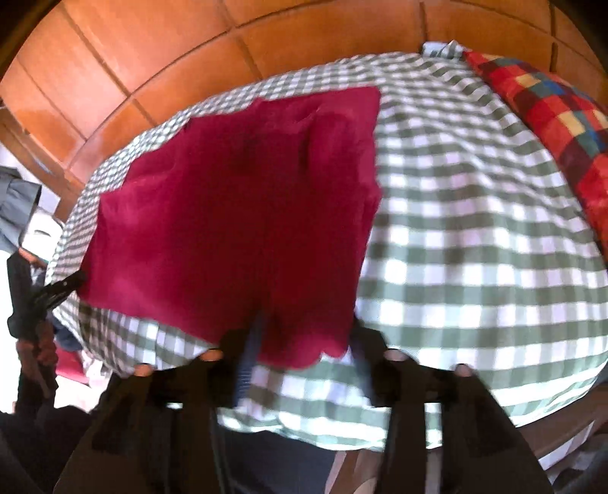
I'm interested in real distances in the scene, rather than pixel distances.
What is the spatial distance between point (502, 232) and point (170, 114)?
76.7cm

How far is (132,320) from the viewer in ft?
0.703

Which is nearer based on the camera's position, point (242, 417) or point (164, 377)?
point (164, 377)

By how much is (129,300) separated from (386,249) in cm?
23.7

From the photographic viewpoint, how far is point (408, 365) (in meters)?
0.070

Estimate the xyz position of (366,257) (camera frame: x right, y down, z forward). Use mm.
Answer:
(44, 2, 160)

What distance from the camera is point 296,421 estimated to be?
0.425ft

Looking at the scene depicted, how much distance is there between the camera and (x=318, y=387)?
0.134m

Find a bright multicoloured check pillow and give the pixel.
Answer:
(551, 113)

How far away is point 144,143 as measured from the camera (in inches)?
18.57

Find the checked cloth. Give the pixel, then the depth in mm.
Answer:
(475, 247), 135 mm

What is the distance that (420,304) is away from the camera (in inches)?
5.41

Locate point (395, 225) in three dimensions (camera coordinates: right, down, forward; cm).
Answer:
(6.9, -2.2, 16.8)

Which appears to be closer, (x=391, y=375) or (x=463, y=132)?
(x=391, y=375)

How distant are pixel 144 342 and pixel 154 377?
0.599ft

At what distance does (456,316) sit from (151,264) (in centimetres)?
24.6

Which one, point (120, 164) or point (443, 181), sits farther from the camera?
point (120, 164)

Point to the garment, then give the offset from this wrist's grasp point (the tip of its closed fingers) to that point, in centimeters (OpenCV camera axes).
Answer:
[236,212], offset (-5.1, -6.8, 4.0)

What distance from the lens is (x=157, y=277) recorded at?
0.175m

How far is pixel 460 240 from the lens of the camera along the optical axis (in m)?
0.143
